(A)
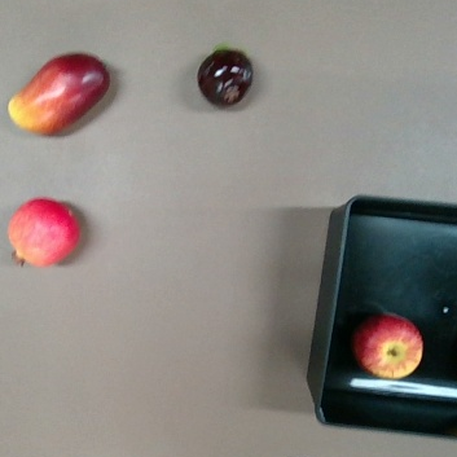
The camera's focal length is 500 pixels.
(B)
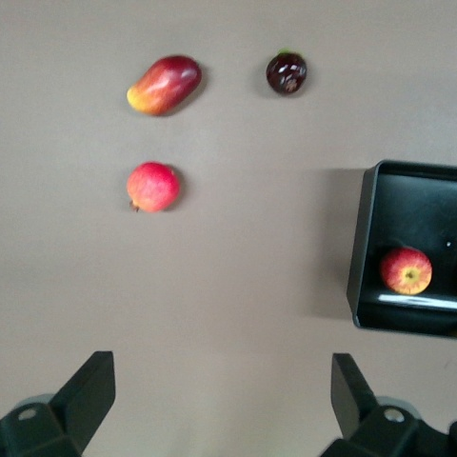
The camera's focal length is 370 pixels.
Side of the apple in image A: right.
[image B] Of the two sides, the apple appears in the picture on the right.
